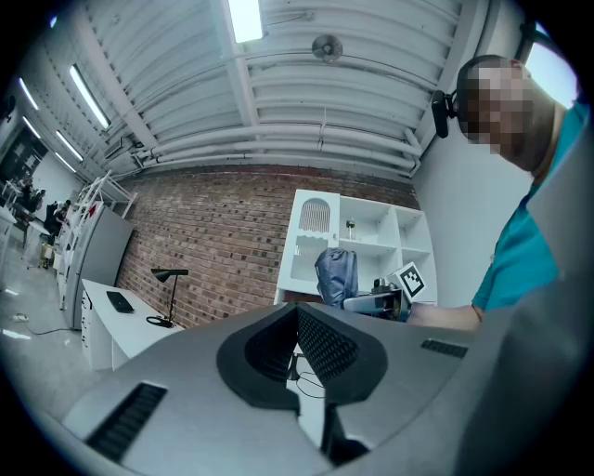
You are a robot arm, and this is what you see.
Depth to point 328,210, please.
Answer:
865 millimetres
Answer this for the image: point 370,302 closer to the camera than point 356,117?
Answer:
yep
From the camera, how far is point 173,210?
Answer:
1336 millimetres
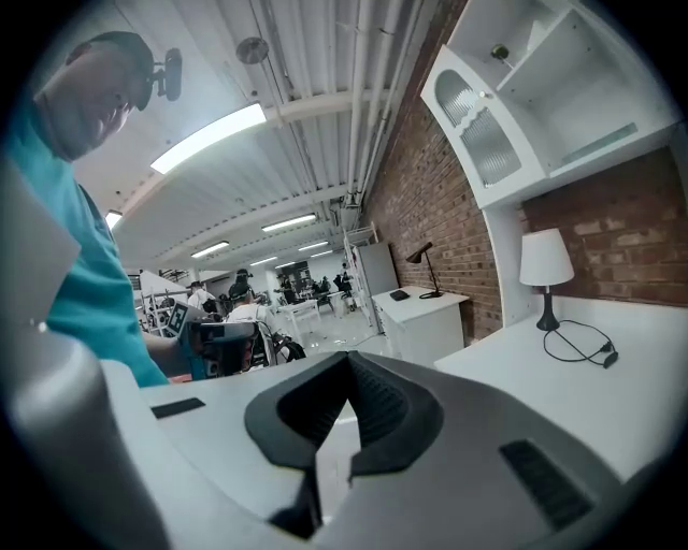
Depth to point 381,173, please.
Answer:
2105 millimetres
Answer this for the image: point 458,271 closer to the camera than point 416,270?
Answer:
yep
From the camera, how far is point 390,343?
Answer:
1987 millimetres
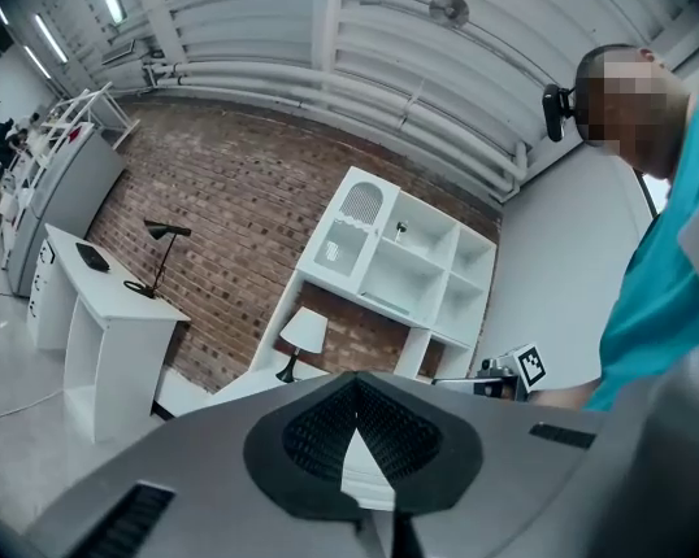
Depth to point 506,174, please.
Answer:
1256 millimetres
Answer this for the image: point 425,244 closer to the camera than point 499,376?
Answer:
nope
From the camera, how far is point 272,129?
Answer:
1358 millimetres
